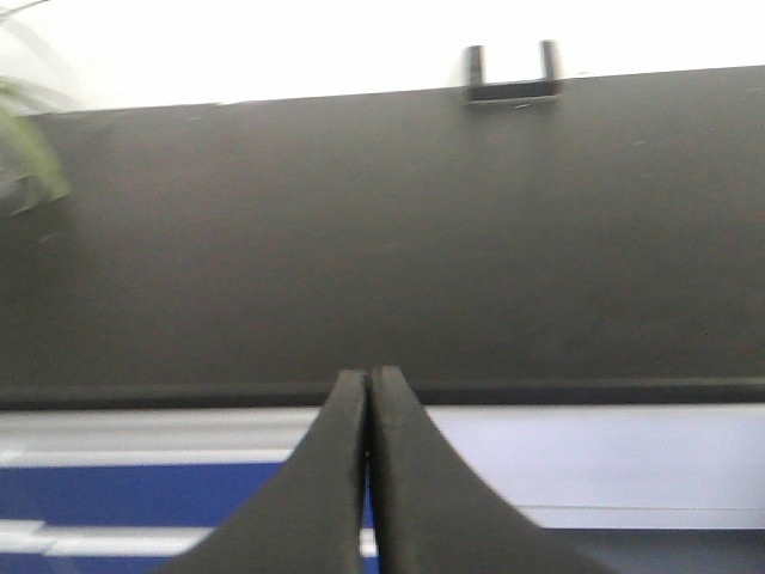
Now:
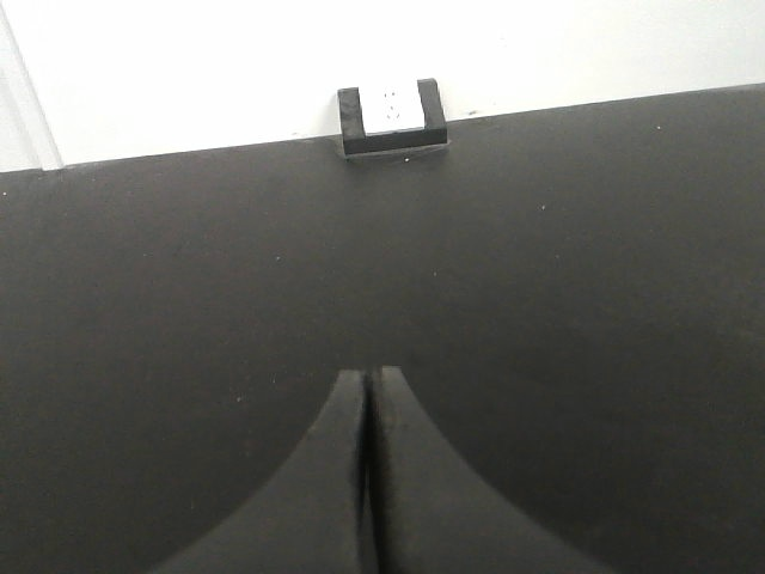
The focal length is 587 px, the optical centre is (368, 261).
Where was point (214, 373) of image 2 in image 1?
[375, 231]
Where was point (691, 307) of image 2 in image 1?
[754, 210]
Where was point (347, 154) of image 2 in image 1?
[470, 101]
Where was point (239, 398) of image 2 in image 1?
[395, 245]
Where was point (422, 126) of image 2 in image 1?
[539, 78]
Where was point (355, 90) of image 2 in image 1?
[482, 47]
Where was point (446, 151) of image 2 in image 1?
[555, 101]
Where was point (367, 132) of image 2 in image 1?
[490, 82]
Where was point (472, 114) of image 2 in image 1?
[582, 74]
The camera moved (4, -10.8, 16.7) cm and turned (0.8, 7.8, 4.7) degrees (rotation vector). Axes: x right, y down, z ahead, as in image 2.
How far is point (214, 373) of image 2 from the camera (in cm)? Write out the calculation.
In image 1: (375, 231)
Lens distortion: small
Without the rotation = (375, 231) rotated by (-0.8, -7.8, -4.7) degrees = (293, 242)
Parallax in y = 242 - 373 = -131 px
Pixels from centre = 242 - 261 = -19 px
Depth = (focal length * move down - pixels from centre * move ahead) / parallax = (587 * (-10.8) - (-19) * 16.7) / (-131) = (-6339.6 - (-317.3)) / (-131) = -6022.3 / (-131) = 46.0 cm
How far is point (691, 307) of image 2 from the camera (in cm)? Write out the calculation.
In image 1: (754, 210)
Lens distortion: small
Without the rotation = (754, 210) rotated by (-0.8, -7.8, -4.7) degrees = (643, 196)
Parallax in y = 196 - 307 = -111 px
Pixels from centre = 196 - 261 = -65 px
Depth = (focal length * move down - pixels from centre * move ahead) / parallax = (587 * (-10.8) - (-65) * 16.7) / (-111) = (-6339.6 - (-1085.5)) / (-111) = -5254.1 / (-111) = 47.3 cm
